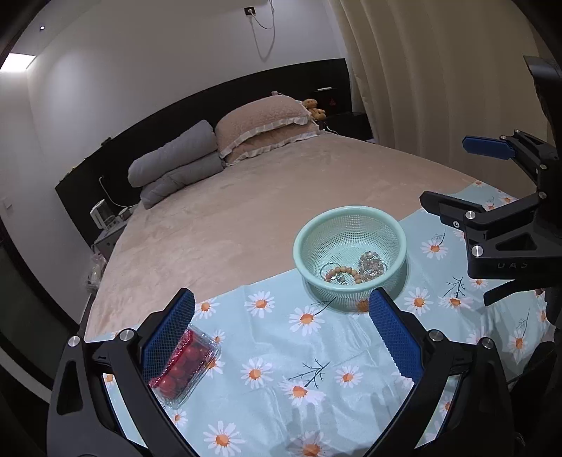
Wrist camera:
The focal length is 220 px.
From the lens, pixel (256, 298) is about 0.420 meters away.
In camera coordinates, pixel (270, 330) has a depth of 0.354 meters.
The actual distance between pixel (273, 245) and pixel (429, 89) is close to 1.291 meters.
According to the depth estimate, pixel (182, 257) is 0.628 meters from the camera.
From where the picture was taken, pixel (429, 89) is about 0.857 meters away.
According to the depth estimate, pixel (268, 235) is 0.587 meters from the camera.
